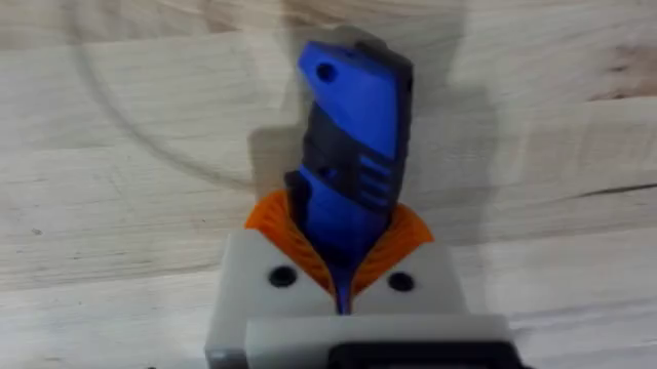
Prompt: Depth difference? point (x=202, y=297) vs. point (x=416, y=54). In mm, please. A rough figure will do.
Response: 78 mm

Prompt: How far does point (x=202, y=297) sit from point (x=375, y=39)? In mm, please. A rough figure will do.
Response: 188 mm

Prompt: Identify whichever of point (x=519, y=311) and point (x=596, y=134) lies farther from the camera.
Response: point (x=519, y=311)

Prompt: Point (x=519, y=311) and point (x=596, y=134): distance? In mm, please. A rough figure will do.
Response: 147 mm

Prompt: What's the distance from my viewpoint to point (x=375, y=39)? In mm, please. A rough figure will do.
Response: 158 mm

